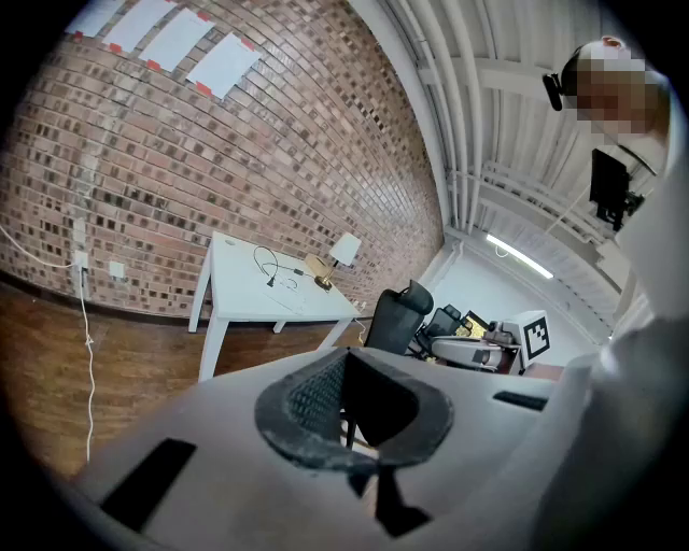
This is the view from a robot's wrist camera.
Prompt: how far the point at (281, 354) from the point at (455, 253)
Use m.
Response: They're about 3.96 m apart.

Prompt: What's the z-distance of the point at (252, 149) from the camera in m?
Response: It's 0.64 m away.

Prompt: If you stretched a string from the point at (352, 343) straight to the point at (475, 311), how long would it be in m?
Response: Close to 2.98 m.

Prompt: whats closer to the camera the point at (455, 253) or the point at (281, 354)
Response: It looks like the point at (281, 354) is nearer.

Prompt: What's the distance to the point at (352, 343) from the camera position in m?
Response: I'd estimate 2.08 m.

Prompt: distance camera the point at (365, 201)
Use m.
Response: About 1.34 m.

